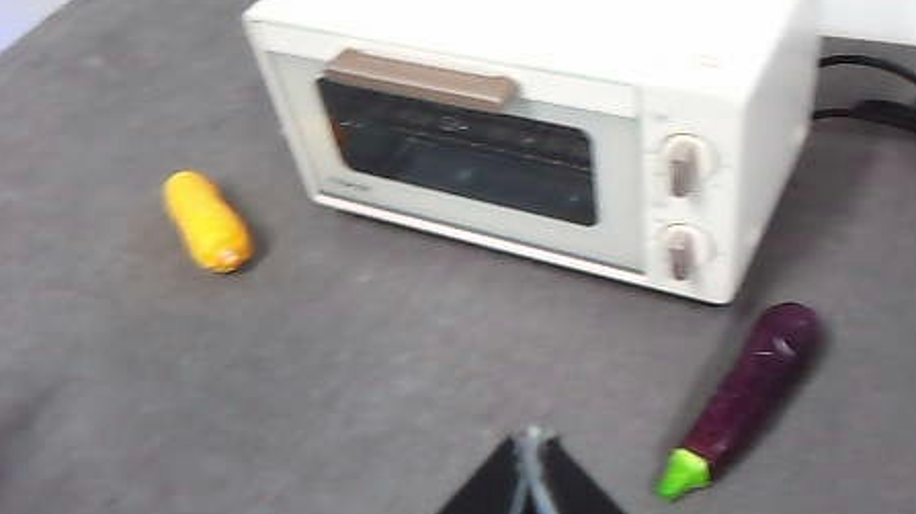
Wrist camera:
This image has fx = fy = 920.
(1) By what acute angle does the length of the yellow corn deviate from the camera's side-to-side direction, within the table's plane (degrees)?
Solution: 58°
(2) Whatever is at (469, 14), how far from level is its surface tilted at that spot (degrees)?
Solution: 1°
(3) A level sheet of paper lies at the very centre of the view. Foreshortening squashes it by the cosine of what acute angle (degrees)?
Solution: 46°
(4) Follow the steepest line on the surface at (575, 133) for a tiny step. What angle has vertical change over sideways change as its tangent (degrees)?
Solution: 86°
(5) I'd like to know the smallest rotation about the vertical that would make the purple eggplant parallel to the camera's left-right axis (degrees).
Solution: 50°
